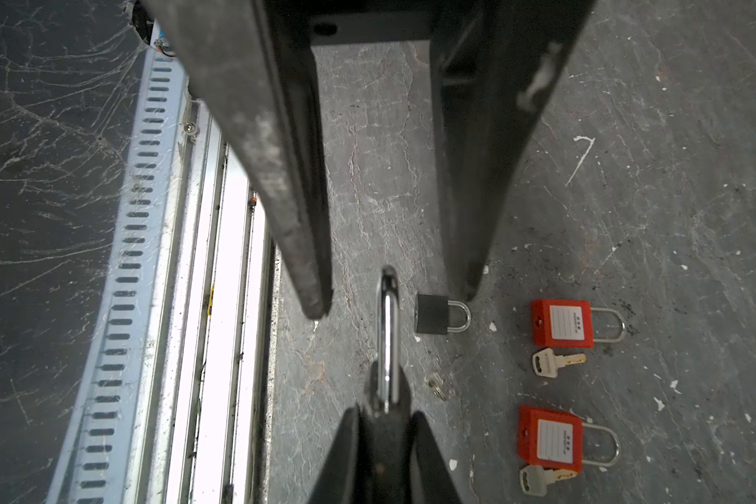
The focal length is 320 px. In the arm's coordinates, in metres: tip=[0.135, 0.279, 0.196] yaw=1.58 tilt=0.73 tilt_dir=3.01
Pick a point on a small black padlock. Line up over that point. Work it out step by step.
Small black padlock: pixel (430, 317)
Where the gripper would land: (353, 364)
Offset right in the image ≈ 0.065 m
Offset up in the image ≈ 0.036 m
Image right, in the arm's axes = (cos(yaw), sin(yaw)) = (cos(1.58), sin(1.58)) = (-0.009, 1.000)
Image up, in the arm's axes = (-sin(yaw), cos(yaw)) = (-1.000, -0.009)
Move = offset right × image right + offset up × image up = 0.065 × (-0.009, 1.000) + 0.036 × (-1.000, -0.009) = (-0.037, 0.065) m
New position = tip + move = (0.135, 0.279) + (-0.037, 0.065) = (0.098, 0.344) m
Distance to move = √((-0.037)² + 0.065²) = 0.075 m
Lined up already (within 0.02 m)? 0.075 ≥ 0.02, so no
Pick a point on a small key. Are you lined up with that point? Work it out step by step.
Small key: pixel (547, 362)
Where the gripper would land: (353, 364)
Offset right in the image ≈ 0.176 m
Offset up in the image ≈ -0.002 m
Image right, in the arm's axes = (cos(yaw), sin(yaw)) = (cos(1.58), sin(1.58)) = (-0.009, 1.000)
Image up, in the arm's axes = (-sin(yaw), cos(yaw)) = (-1.000, -0.009)
Move = offset right × image right + offset up × image up = 0.176 × (-0.009, 1.000) + (-0.002) × (-1.000, -0.009) = (0.000, 0.176) m
New position = tip + move = (0.135, 0.279) + (0.000, 0.176) = (0.135, 0.455) m
Distance to move = √(0.000² + 0.176²) = 0.176 m
Lined up (within 0.02 m)? 0.176 ≥ 0.02, so no
